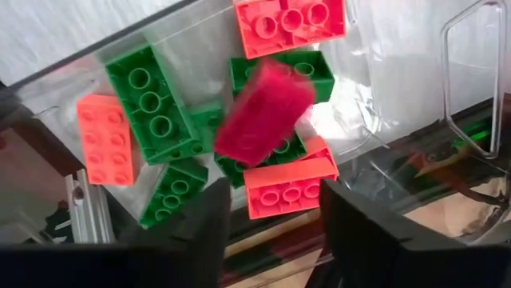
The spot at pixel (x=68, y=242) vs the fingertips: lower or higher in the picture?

In the picture, the spot at pixel (x=68, y=242) appears lower than the fingertips.

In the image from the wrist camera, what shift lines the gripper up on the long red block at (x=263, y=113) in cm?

0.7 cm to the left and 2.5 cm up in the gripper's frame.

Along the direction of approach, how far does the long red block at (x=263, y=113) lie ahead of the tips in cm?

2.8 cm more.

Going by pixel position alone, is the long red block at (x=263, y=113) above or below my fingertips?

The long red block at (x=263, y=113) appears above the fingertips in the camera image.

